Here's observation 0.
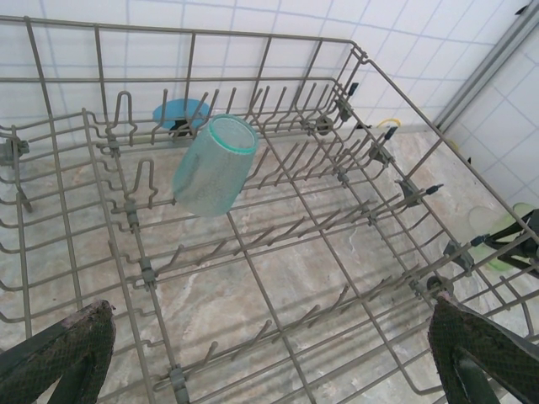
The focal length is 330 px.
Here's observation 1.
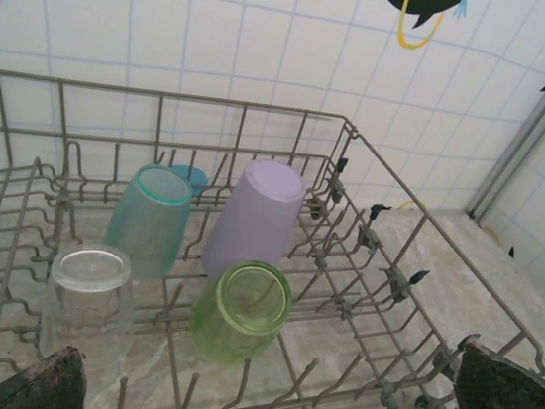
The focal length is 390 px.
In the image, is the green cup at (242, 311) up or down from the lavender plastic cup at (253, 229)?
Down.
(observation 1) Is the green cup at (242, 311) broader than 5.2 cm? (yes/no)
Yes.
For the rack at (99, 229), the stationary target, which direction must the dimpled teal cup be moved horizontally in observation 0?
Left.
